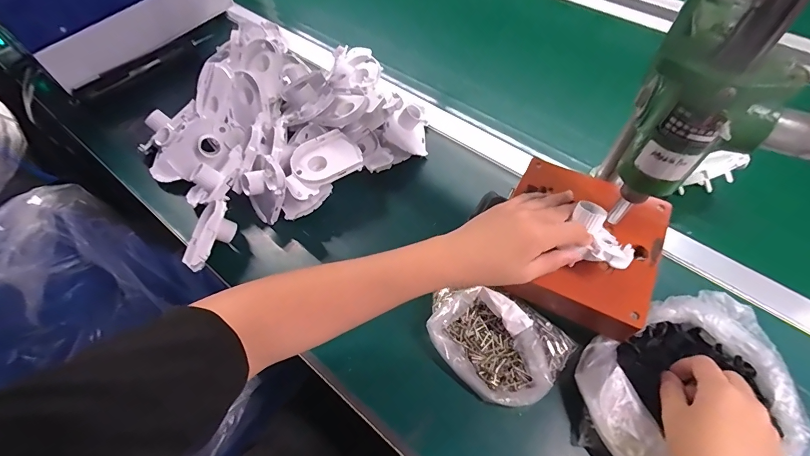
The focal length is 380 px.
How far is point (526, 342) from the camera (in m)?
0.37
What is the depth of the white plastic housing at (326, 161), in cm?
48.3
